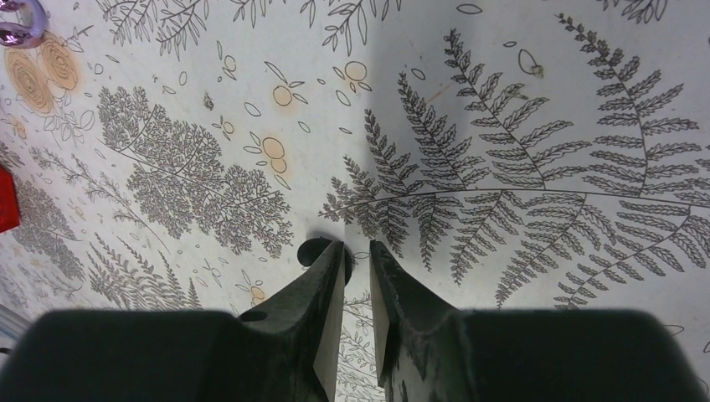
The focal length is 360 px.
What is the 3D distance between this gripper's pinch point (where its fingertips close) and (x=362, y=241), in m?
0.009

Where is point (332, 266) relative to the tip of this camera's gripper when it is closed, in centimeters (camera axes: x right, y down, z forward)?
(-0.7, 0.1, -3.7)

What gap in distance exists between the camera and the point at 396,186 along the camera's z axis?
0.138 meters

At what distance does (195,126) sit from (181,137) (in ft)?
0.045

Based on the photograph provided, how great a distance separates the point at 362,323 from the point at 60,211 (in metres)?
0.259

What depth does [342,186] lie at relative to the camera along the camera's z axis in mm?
149

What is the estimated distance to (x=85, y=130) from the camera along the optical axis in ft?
0.698

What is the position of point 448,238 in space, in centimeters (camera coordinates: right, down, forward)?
(3.4, 1.3, 13.8)

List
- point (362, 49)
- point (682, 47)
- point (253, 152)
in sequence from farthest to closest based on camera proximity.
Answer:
point (253, 152) > point (362, 49) > point (682, 47)

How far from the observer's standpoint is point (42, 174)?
26.4cm

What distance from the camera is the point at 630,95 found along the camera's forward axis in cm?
9.4

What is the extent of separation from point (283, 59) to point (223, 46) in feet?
0.095

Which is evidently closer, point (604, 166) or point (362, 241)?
point (604, 166)

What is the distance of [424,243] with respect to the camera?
0.473 ft

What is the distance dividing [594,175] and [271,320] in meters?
0.099

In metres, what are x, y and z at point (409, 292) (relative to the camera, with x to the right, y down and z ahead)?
(0.012, 0.022, 0.090)

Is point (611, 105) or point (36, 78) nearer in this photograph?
point (611, 105)

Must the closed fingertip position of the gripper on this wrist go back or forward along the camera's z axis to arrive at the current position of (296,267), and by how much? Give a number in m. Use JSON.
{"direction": "forward", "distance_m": 0.036}

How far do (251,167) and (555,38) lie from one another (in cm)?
12.7

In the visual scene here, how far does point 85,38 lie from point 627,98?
0.746 feet

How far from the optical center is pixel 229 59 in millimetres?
145

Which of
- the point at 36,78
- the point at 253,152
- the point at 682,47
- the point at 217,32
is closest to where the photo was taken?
the point at 682,47

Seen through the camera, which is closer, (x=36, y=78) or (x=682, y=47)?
(x=682, y=47)

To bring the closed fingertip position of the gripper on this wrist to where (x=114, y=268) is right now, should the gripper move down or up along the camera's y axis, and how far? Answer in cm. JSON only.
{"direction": "down", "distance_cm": 3.2}

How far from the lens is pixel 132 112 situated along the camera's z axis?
0.611 feet

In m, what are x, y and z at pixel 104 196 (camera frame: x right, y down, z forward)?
(-0.169, -0.006, 0.239)

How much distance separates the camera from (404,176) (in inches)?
5.29
